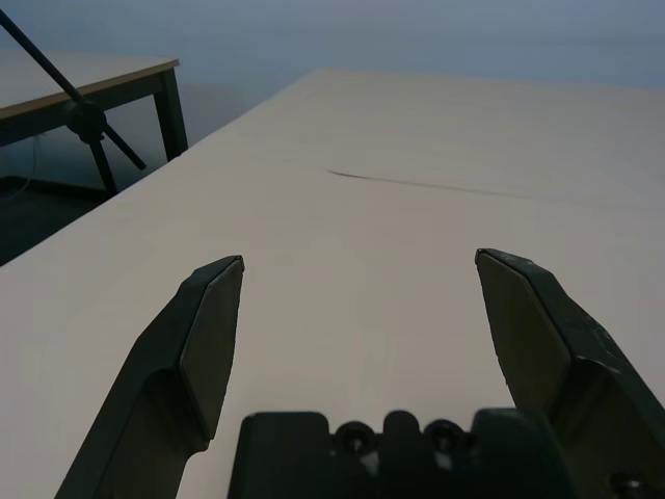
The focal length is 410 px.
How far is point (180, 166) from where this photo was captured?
469 millimetres

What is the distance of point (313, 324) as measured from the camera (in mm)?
252

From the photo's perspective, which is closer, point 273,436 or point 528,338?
point 273,436

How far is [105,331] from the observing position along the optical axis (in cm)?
24.3

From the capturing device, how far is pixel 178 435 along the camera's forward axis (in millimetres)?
83

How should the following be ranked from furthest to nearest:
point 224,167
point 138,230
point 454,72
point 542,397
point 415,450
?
point 454,72
point 224,167
point 138,230
point 542,397
point 415,450

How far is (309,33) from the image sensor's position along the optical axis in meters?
1.148

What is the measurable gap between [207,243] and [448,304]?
0.625 feet

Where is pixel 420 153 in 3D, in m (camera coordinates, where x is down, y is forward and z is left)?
(-0.123, 0.516, -0.109)

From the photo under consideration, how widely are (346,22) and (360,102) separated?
48.4 cm

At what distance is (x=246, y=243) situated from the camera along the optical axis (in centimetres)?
33.1

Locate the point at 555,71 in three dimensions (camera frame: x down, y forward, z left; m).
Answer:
(-0.394, 0.892, -0.484)

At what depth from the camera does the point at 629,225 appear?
364mm

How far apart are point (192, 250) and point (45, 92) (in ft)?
2.267

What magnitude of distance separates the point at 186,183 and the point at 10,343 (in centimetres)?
23.5

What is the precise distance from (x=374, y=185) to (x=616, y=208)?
23.3 cm

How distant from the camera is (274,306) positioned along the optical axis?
266mm

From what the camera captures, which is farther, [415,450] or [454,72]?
[454,72]

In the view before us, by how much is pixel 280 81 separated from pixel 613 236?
44.93 inches

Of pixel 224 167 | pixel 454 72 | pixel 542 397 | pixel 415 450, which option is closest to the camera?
pixel 415 450

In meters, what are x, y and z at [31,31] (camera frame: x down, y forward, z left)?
(-0.807, 1.502, 1.107)

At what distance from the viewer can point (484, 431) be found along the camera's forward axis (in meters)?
0.062
